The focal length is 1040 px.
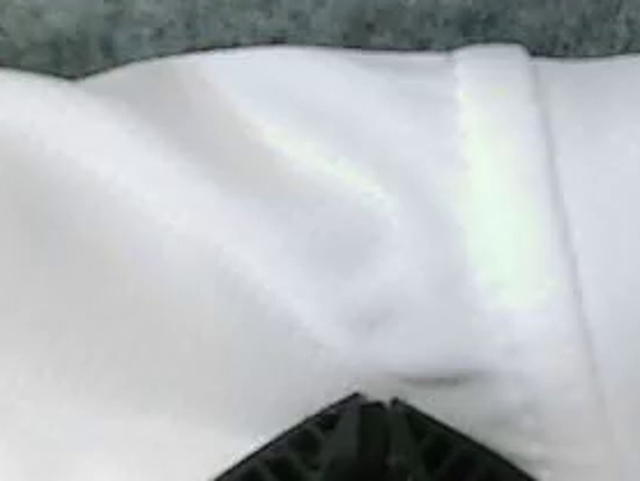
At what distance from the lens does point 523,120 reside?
112mm

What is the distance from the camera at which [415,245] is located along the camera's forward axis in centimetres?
11.3

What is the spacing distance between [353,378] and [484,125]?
0.032 meters

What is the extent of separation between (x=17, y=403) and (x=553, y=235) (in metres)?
0.062

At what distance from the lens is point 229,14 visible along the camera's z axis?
120 millimetres

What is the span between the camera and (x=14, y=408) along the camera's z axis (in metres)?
0.121

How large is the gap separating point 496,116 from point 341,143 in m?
0.017

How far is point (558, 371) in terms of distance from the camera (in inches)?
4.39

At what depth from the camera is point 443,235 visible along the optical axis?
0.113 m

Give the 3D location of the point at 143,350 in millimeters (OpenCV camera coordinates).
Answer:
(-19, 12, 118)

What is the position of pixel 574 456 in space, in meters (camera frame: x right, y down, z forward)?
(0.028, 0.024, 0.112)

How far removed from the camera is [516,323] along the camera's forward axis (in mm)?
112

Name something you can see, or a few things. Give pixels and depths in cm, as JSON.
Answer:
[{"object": "shirt", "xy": [199, 235], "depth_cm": 11.7}]

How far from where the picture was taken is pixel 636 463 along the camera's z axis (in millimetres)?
112
